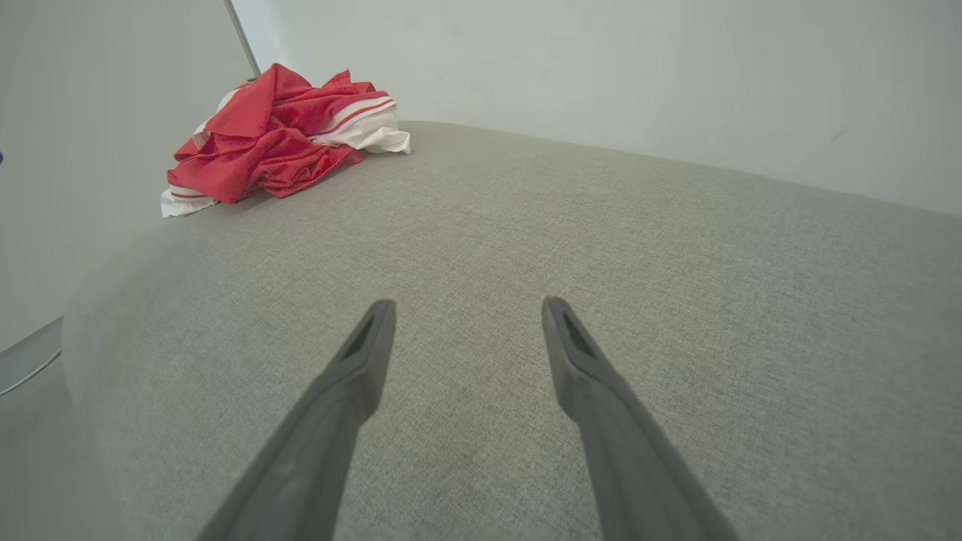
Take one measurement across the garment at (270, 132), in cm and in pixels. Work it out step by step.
True size ≈ 12.8 cm
Edge pixels: (252, 80), (292, 194)
Size in the image = √((292 - 252)² + (194 - 80)²) = 121 px
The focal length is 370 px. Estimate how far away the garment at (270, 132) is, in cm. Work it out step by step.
Depth = focal length × true size / size in the image = 370 × 12.8 / 121 = 39.1 cm
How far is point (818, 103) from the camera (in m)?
0.38
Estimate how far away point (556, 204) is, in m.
0.29
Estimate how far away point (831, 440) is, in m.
0.14
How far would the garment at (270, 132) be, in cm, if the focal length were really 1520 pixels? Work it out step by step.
Depth = focal length × true size / size in the image = 1520 × 12.8 / 121 = 160.8 cm
